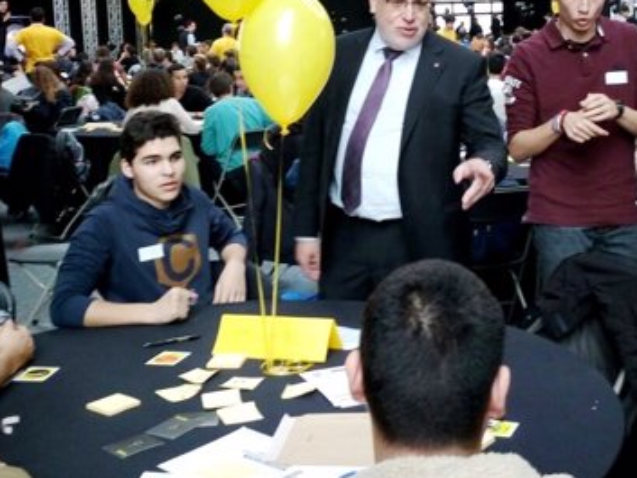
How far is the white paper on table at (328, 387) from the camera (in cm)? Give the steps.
Edge pixels: (302, 374), (362, 403)
Real size: about 14.8 cm
Size in pixels = sqrt((362 - 302)^2 + (403 - 374)^2) = 67 px
Focal length: about 870 px
Depth = focal length * real size / size in pixels = 870 * 14.8 / 67 = 192.2 cm
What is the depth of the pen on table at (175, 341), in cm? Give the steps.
Edge pixels: (144, 346), (200, 335)
Real size: about 14.8 cm
Size in pixels = sqrt((200 - 144)^2 + (346 - 335)^2) = 57 px
Depth = focal length * real size / size in pixels = 870 * 14.8 / 57 = 225.9 cm
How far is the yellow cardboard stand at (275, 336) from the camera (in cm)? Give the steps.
Edge pixels: (216, 336), (339, 342)
Real size: about 30.4 cm
Size in pixels = sqrt((339 - 216)^2 + (342 - 336)^2) = 123 px
Depth = focal length * real size / size in pixels = 870 * 30.4 / 123 = 215.0 cm
